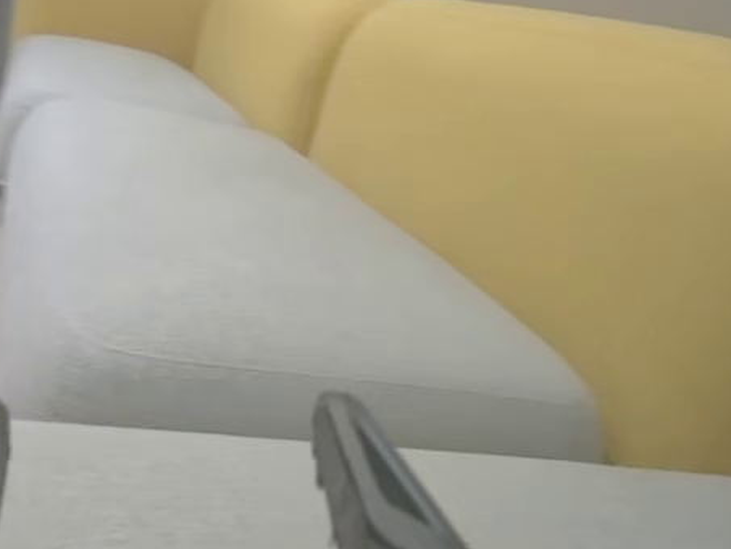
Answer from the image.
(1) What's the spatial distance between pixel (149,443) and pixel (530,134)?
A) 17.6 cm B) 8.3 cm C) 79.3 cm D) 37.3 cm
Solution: C) 79.3 cm
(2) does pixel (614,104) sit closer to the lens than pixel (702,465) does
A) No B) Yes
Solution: A) No
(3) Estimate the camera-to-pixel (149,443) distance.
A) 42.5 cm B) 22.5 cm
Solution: A) 42.5 cm
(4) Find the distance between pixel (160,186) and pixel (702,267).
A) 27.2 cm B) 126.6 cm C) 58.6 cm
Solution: C) 58.6 cm
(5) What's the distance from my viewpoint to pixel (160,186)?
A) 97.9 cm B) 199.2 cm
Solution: A) 97.9 cm
